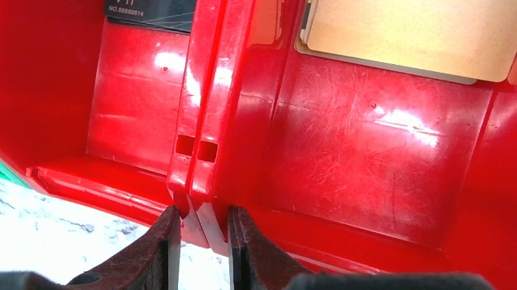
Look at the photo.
Making a two-panel strip of the black card at (151, 3) and the gold card at (419, 23) arranged as they are in the photo, which panel goes on the left, the gold card at (419, 23) or the black card at (151, 3)? Answer in JSON.
Answer:
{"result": "the black card"}
In image coordinates where x increases rightward, what sign, positive or negative, does the horizontal displacement from the black card at (151, 3) to the gold card at (419, 23) have? Answer in JSON.
Answer:
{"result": "positive"}
